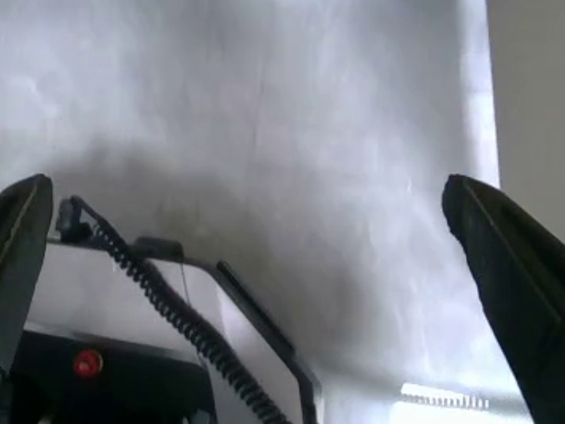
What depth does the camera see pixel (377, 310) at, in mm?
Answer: 706 millimeters
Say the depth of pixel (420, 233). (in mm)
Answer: 706 millimeters
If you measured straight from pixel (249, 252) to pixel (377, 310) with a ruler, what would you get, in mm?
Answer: 187 millimeters
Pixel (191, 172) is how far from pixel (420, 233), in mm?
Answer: 326 millimeters
